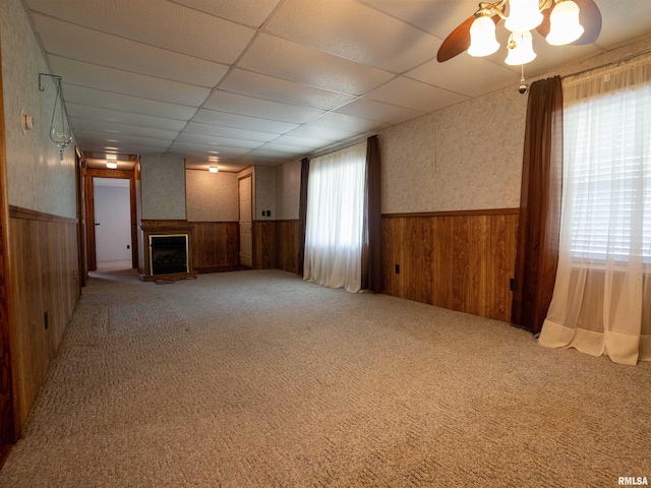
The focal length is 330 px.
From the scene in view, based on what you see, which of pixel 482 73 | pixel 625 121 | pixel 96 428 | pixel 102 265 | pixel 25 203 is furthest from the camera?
pixel 102 265

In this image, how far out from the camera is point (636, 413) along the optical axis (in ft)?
5.74

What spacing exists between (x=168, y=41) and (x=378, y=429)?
2.92 meters

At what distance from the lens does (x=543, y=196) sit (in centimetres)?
292

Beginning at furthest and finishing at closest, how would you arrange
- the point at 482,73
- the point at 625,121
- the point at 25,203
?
the point at 482,73 > the point at 625,121 > the point at 25,203

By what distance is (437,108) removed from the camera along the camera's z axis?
388cm

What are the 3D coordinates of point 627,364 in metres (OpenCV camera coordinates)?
(2.17, 0.87, 2.35)

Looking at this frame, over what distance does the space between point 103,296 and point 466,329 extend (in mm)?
4877

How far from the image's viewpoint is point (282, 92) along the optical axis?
3326 millimetres

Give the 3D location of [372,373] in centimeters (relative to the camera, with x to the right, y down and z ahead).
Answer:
(33, 89, 225)

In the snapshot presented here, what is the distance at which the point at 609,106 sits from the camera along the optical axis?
102 inches

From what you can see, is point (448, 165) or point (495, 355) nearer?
point (495, 355)

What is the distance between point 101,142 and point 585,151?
645 centimetres

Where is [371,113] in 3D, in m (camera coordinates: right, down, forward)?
(0.57, -1.61, 4.02)

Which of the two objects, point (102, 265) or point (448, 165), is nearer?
point (448, 165)

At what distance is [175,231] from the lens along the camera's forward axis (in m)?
6.48

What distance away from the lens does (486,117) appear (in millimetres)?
3469

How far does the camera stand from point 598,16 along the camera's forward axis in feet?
5.35

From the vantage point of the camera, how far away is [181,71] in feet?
9.43

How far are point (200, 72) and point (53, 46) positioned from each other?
1041 mm

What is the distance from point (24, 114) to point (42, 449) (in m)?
1.89

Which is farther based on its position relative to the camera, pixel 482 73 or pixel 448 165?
pixel 448 165

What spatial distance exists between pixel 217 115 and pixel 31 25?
1.95 m
